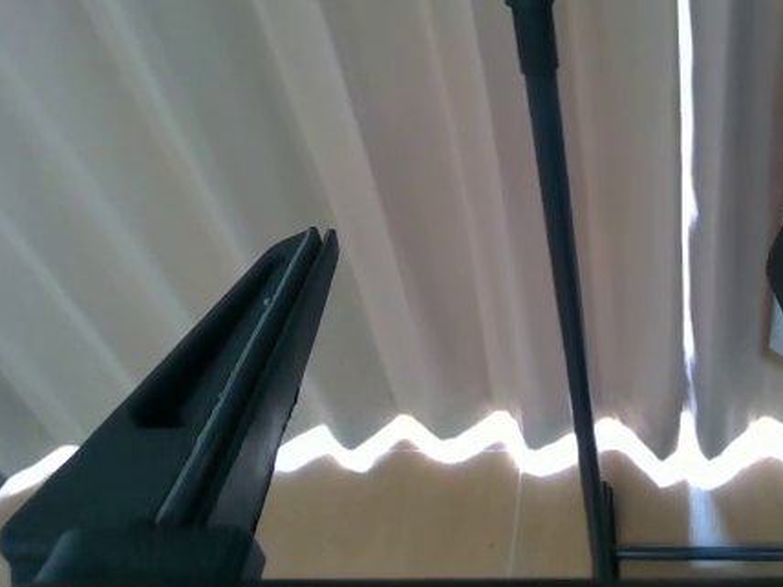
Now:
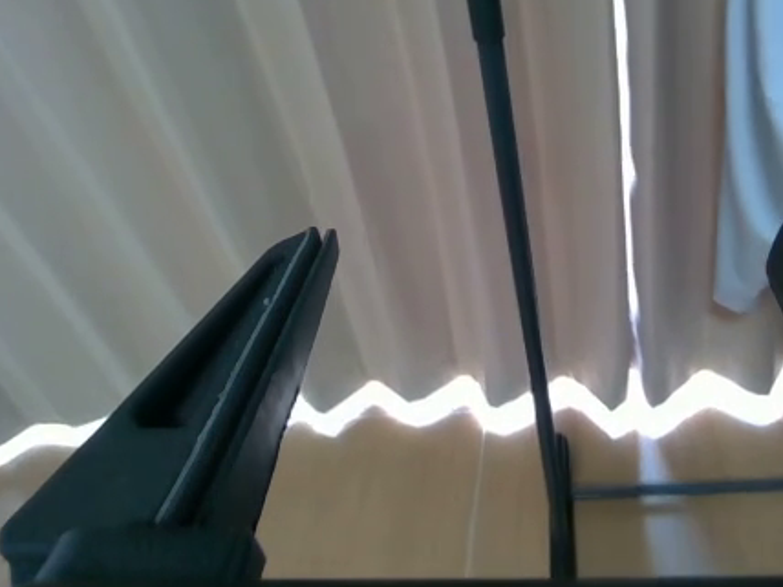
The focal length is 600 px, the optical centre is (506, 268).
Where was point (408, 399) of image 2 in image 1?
[441, 436]
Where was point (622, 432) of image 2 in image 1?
[671, 481]
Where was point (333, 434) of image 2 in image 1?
[362, 470]
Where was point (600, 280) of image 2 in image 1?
[653, 320]
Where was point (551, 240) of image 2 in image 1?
[599, 276]
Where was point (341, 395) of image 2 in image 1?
[369, 430]
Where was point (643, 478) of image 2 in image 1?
[694, 533]
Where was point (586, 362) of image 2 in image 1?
[634, 405]
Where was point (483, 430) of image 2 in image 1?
[520, 472]
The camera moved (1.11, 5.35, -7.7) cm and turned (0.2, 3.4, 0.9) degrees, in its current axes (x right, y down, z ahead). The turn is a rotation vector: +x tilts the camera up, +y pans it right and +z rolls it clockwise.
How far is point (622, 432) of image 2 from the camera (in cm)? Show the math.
In image 1: (671, 481)
Lens distortion: small
Without the rotation = (671, 481) rotated by (-0.2, -3.4, -0.9) degrees = (637, 478)
Parallax in y = 478 - 432 = 46 px
Pixels from centre = 478 - 268 = 210 px
Depth = (focal length · move down - pixels from centre · move ahead) / parallax = (600 · 5.35 - 210 · (-7.7)) / 46 = (3210 - (-1617)) / 46 = 4827 / 46 = 104.9 cm
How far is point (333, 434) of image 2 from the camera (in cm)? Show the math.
In image 1: (362, 470)
Lens distortion: small
Without the rotation = (362, 470) rotated by (-0.2, -3.4, -0.9) degrees = (327, 478)
Parallax in y = 478 - 434 = 44 px
Pixels from centre = 478 - 268 = 210 px
Depth = (focal length · move down - pixels from centre · move ahead) / parallax = (600 · 5.35 - 210 · (-7.7)) / 44 = (3210 - (-1617)) / 44 = 4827 / 44 = 109.7 cm
